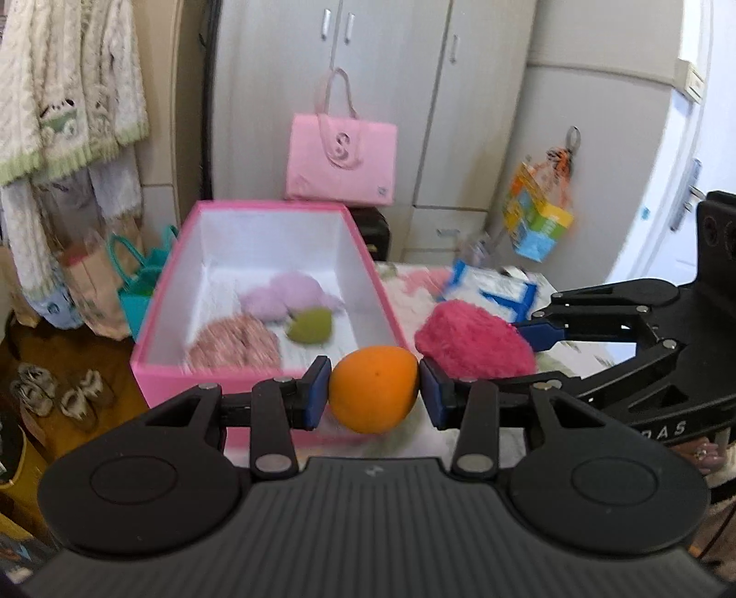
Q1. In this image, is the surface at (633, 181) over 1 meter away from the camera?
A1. No

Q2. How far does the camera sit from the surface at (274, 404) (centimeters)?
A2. 9.0 centimeters

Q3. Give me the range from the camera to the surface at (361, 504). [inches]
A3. 1.9 inches

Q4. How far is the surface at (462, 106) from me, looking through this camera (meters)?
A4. 1.041 meters

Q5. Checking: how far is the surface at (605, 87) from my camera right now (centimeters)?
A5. 68.8 centimeters

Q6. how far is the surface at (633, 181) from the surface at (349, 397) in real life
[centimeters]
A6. 89.7 centimeters

